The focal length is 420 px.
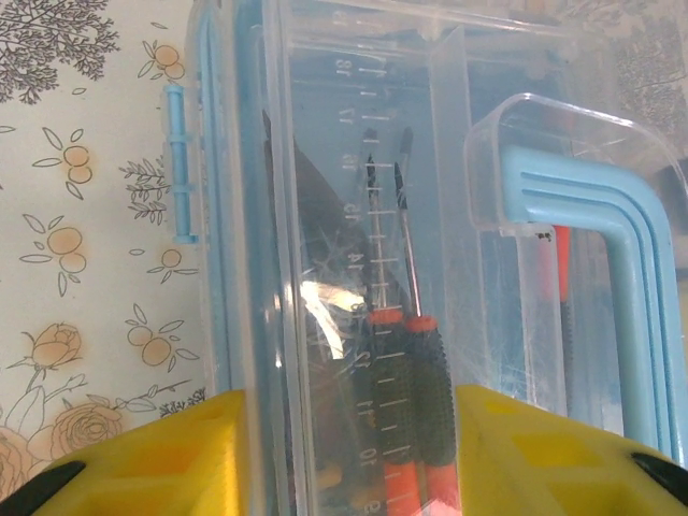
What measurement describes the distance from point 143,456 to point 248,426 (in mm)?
21

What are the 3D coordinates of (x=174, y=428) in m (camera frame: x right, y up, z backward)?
(-0.031, -0.030, -0.074)

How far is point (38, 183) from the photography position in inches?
6.90

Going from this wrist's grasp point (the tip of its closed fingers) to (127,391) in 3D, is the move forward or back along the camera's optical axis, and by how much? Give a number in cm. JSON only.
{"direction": "forward", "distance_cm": 8.9}

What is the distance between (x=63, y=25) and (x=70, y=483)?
0.199m

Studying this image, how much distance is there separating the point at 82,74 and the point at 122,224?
68 millimetres

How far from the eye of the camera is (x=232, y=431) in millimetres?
74

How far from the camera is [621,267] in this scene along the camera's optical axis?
113 millimetres

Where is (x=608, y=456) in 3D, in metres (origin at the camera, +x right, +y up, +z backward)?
(0.039, -0.030, -0.063)

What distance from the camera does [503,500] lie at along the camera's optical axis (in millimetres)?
62

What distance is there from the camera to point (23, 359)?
0.561 feet

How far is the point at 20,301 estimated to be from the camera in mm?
172

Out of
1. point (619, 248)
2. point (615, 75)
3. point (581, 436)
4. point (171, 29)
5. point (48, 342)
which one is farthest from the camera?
point (615, 75)

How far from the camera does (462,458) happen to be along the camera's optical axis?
0.275 ft

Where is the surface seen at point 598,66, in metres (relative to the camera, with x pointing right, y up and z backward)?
(0.169, 0.130, -0.280)

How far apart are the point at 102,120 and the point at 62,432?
0.443 feet

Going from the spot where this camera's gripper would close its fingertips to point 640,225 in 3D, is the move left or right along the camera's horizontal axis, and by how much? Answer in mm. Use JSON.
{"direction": "right", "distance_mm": 77}

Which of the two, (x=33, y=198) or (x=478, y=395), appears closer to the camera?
(x=478, y=395)

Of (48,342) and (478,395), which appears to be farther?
(48,342)

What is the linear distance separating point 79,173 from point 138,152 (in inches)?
1.02

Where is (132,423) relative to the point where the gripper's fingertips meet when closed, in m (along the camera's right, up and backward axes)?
(-0.096, -0.038, -0.089)

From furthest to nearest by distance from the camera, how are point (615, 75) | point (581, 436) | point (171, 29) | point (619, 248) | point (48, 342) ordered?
point (615, 75), point (171, 29), point (48, 342), point (619, 248), point (581, 436)

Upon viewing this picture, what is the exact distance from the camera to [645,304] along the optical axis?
0.374ft

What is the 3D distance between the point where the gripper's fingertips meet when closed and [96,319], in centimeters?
14.1

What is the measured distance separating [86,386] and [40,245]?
0.063 m

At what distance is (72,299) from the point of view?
6.99 inches

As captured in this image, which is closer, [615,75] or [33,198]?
[33,198]
